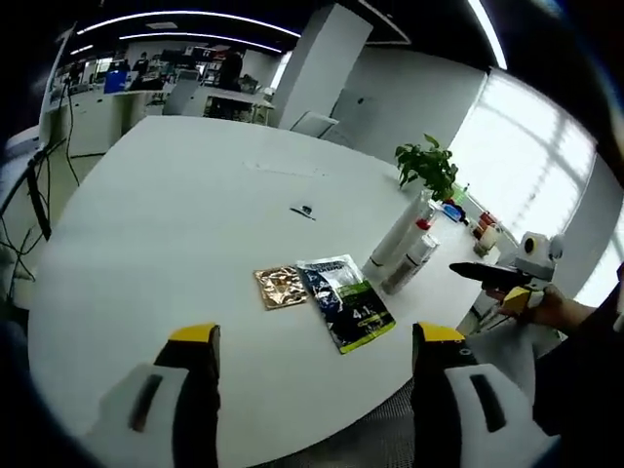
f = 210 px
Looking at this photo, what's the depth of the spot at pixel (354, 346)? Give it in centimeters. 24.5 centimeters
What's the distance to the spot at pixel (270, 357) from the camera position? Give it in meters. 0.198 meters
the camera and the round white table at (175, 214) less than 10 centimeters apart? no
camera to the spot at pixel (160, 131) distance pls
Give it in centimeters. 53.6 centimeters
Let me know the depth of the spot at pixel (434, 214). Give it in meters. 0.334 meters
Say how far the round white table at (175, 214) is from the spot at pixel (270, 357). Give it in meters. 0.276 meters
